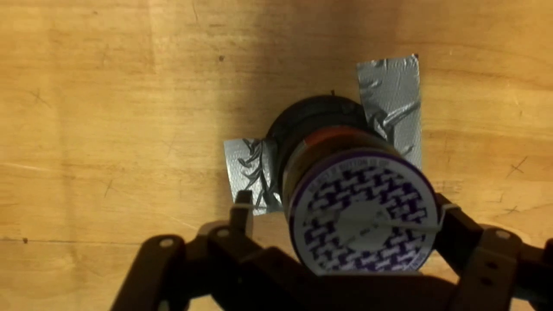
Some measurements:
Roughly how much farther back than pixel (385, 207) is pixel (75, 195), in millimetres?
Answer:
Estimated 140 mm.
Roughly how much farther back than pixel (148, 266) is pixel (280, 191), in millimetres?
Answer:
Estimated 167 mm.
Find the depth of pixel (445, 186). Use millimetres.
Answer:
The depth is 275 mm.
